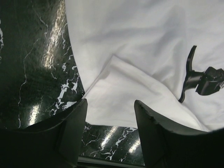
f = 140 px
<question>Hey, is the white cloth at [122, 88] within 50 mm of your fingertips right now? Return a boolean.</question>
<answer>false</answer>
